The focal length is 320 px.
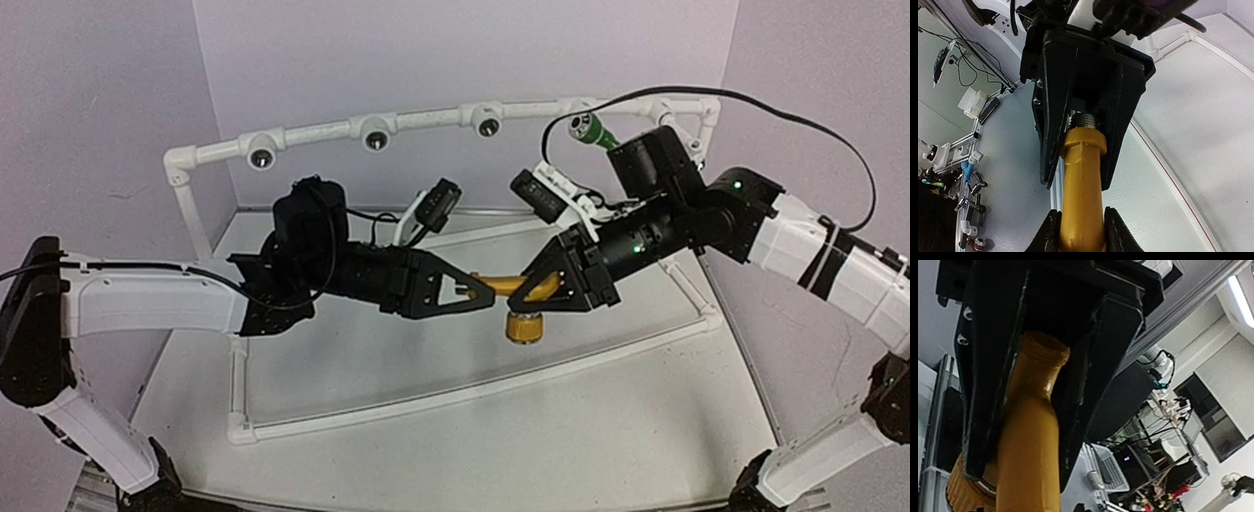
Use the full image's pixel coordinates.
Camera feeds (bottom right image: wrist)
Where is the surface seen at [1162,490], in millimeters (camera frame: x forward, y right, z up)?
(3456, 896, -1186)

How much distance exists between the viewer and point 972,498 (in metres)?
0.110

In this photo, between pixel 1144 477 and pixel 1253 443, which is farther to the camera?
pixel 1253 443

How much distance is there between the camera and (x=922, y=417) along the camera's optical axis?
0.503 metres

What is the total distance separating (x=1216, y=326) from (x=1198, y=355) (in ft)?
2.083

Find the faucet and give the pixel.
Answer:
(1025, 450)

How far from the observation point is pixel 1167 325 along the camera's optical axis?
0.727 meters

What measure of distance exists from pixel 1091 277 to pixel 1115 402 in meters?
1.489

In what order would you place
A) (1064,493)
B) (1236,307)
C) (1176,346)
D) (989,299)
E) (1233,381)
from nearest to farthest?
(989,299) → (1064,493) → (1236,307) → (1233,381) → (1176,346)

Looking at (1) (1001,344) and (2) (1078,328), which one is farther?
(2) (1078,328)

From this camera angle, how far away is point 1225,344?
518.9 cm

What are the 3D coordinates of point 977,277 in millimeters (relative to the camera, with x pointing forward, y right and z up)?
(98, -36, 37)

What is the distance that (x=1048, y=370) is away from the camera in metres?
0.121

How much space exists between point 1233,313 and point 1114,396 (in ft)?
13.026

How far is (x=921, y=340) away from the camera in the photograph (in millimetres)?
597

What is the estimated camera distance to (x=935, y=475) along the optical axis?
44.1 centimetres

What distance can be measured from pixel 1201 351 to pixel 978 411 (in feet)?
18.311

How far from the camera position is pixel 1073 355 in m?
0.124
